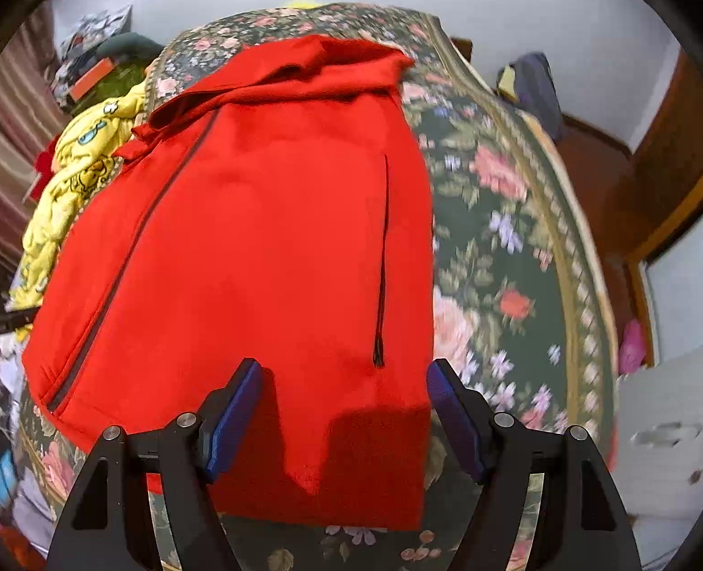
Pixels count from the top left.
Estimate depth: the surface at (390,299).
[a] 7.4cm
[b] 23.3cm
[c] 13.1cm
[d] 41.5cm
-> [c]
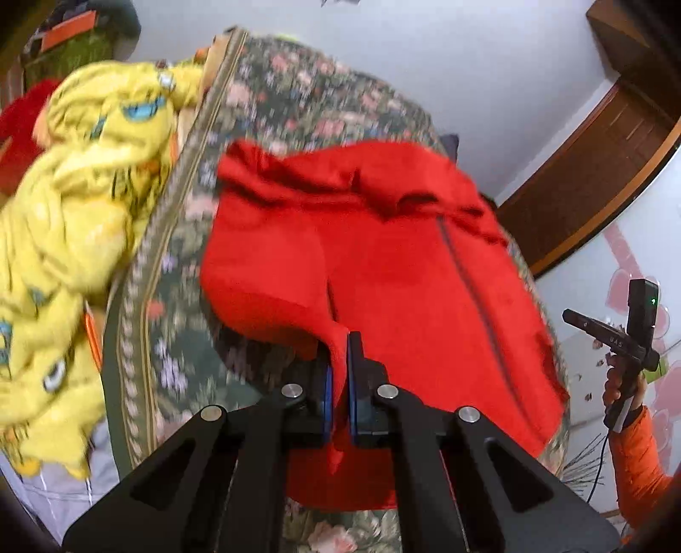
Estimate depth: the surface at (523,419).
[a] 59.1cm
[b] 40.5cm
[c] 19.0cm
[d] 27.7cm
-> [c]
